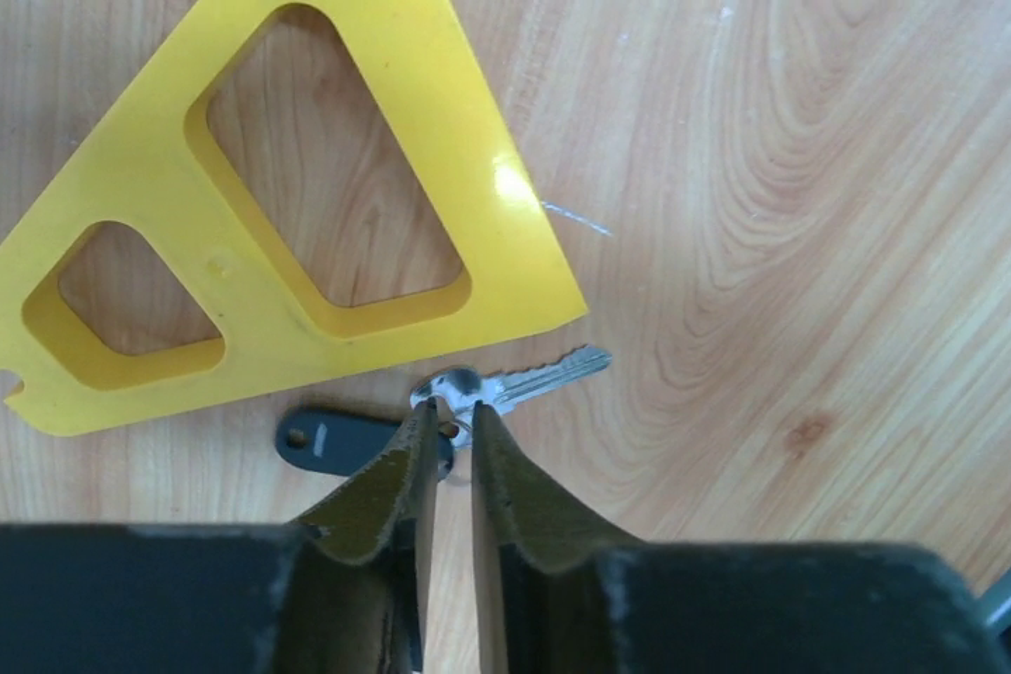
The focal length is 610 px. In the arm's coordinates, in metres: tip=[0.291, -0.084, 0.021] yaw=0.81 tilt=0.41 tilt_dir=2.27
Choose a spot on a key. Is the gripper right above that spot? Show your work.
Key: pixel (500, 389)
Going straight down, the gripper lands at: (453, 390)
Error right in the picture ≈ 0.013 m
Error up in the picture ≈ 0.000 m
Picture right, in the arm's axes = (cos(yaw), sin(yaw)) = (cos(0.81), sin(0.81)) = (0.689, 0.724)
Picture up, in the arm's axes = (-sin(yaw), cos(yaw)) = (-0.724, 0.689)
Move = error right × picture right + error up × picture up = 0.013 × (0.689, 0.724) + 0.000 × (-0.724, 0.689) = (0.009, 0.009) m
Target = tip + move = (0.291, -0.084) + (0.009, 0.009) = (0.300, -0.075) m
Length of the move = √(0.009² + 0.009²) = 0.013 m
Lined up (within 0.02 m)? 0.013 < 0.02, so yes
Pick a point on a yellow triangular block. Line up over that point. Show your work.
Yellow triangular block: pixel (149, 179)
Going straight down, the gripper lands at: (453, 390)
Error right in the picture ≈ -0.058 m
Error up in the picture ≈ 0.058 m
Picture right, in the arm's axes = (cos(yaw), sin(yaw)) = (cos(0.81), sin(0.81)) = (0.689, 0.724)
Picture up, in the arm's axes = (-sin(yaw), cos(yaw)) = (-0.724, 0.689)
Move = error right × picture right + error up × picture up = -0.058 × (0.689, 0.724) + 0.058 × (-0.724, 0.689) = (-0.082, -0.002) m
Target = tip + move = (0.291, -0.084) + (-0.082, -0.002) = (0.209, -0.086) m
Length of the move = √((-0.082)² + (-0.002)²) = 0.082 m
Lined up before the move (within 0.02 m)? 0.082 ≥ 0.02, so no
